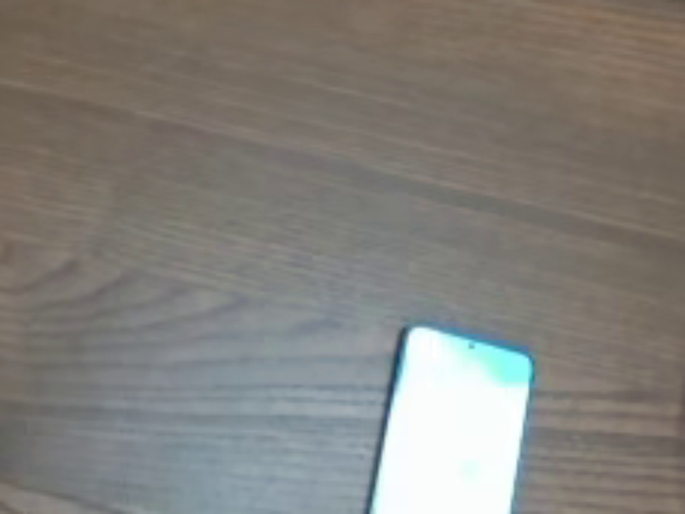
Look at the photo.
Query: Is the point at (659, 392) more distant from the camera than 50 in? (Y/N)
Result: N
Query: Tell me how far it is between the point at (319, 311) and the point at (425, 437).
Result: About 8.7 cm, straight-line.
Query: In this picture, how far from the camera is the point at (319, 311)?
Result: 53.6 cm or so.
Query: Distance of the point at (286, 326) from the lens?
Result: The point at (286, 326) sits about 52.9 cm away.
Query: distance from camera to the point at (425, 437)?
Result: Its depth is about 52.4 cm.
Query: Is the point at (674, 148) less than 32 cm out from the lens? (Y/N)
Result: N
